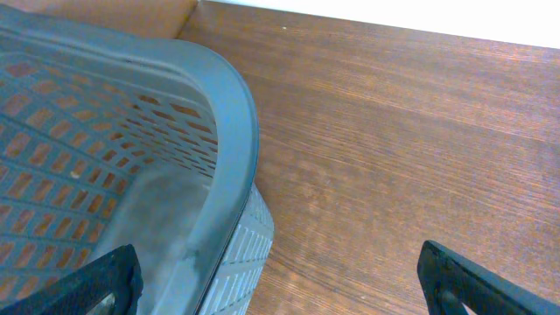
Is the spot at pixel [395, 104] nearer the camera than the spot at pixel [440, 259] is?
Answer:
No.
Would you say the spot at pixel [240, 283] sits under 300 mm away from the camera?
Answer:
Yes.
What's the camera's distance to the spot at pixel [367, 209]? Measure in millimeters. No need to be exact.
Answer:
375 mm.
Between the spot at pixel [32, 274] and the spot at pixel [473, 69], which is nearer the lens?
Answer:
The spot at pixel [32, 274].
Tell me if the spot at pixel [167, 84] is nearer to the camera than 300 mm.
Answer:
Yes.
